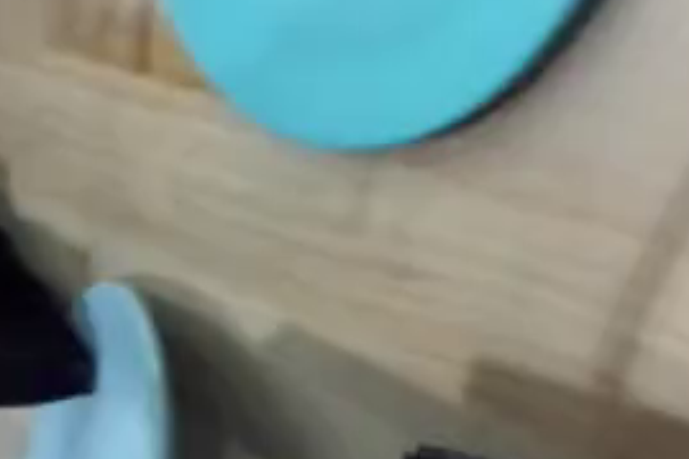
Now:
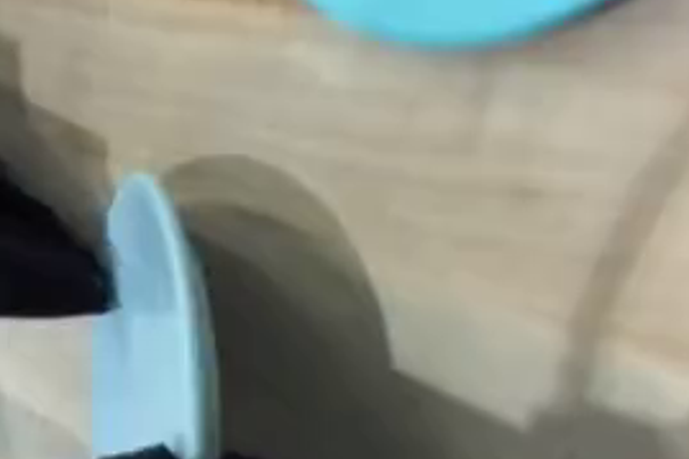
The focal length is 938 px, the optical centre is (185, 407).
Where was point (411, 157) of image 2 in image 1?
[310, 234]
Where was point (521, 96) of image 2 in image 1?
[393, 194]
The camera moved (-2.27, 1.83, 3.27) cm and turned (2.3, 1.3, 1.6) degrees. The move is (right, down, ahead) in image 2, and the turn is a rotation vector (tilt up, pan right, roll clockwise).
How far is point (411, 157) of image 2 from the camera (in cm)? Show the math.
Match in image 1: (310, 234)
Lens distortion: small
With the camera's turn undone = (310, 234) rotated by (-2.3, -1.3, -1.6) degrees = (283, 270)
Shift in x = 283 - 411 = -128 px
Pixels from centre = 283 - 185 = 98 px
Depth = (focal length * move right - pixels from centre * move ahead) / shift = (938 * (-2.27) - 98 * 3.27) / (-128) = (-2129.26 - 320.46) / (-128) = -2449.72 / (-128) = 19.1 cm
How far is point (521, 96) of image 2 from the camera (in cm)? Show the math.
Match in image 1: (393, 194)
Lens distortion: small
With the camera's turn undone = (393, 194) rotated by (-2.3, -1.3, -1.6) degrees = (364, 229)
Shift in x = 364 - 521 = -157 px
Pixels from centre = 364 - 185 = 179 px
Depth = (focal length * move right - pixels from centre * move ahead) / shift = (938 * (-2.27) - 179 * 3.27) / (-157) = (-2129.26 - 585.33) / (-157) = -2714.59 / (-157) = 17.3 cm
